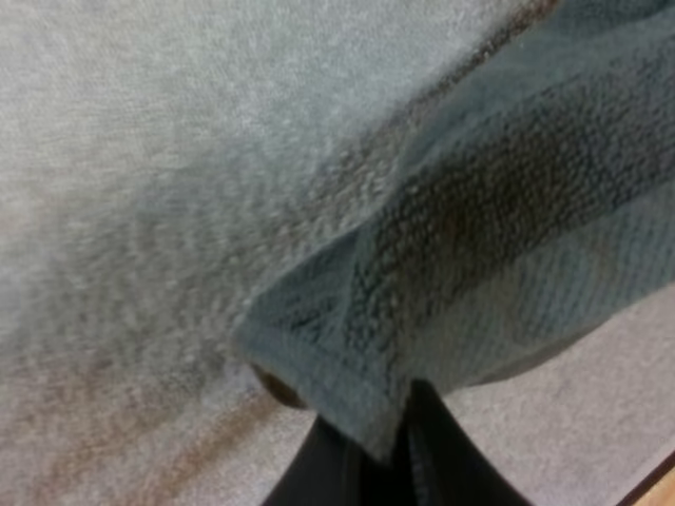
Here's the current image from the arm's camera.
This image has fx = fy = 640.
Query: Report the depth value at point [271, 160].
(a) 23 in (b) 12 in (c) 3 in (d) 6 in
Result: (b)
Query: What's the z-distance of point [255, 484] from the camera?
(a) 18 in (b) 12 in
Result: (b)
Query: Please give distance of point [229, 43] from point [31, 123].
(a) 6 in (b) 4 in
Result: (b)
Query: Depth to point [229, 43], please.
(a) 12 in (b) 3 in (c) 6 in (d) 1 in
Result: (a)
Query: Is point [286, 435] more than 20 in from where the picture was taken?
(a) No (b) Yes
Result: (a)
